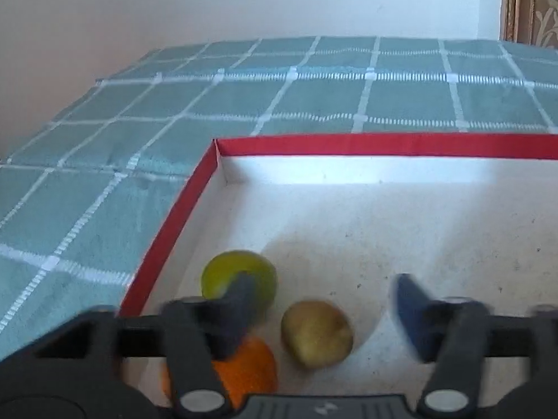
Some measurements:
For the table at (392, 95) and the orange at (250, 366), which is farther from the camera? The table lies farther out.
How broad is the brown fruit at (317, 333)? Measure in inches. About 1.1 in.
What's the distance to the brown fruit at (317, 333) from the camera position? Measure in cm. Depth: 15.7 cm.
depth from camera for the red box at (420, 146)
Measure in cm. Close to 26.7 cm.
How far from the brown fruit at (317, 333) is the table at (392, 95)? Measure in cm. Looks like 30.3 cm.
